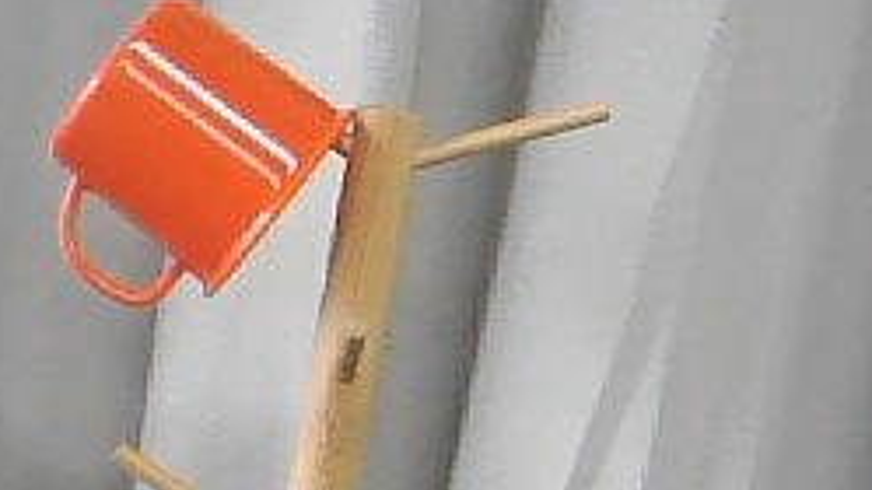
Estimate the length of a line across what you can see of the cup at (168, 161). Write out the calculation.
True size ≈ 6.6 cm
Endpoints: (82, 97), (261, 231)
Size in pixels = √((261 - 82)² + (231 - 97)²) = 224 px
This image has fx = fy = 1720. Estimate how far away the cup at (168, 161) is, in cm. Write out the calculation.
Depth = focal length · true size / size in pixels = 1720 · 6.6 / 224 = 50.7 cm
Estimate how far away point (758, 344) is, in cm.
69.1
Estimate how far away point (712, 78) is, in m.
0.654
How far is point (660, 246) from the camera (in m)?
0.671
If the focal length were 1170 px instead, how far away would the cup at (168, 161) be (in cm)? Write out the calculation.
Depth = focal length · true size / size in pixels = 1170 · 6.6 / 224 = 34.5 cm
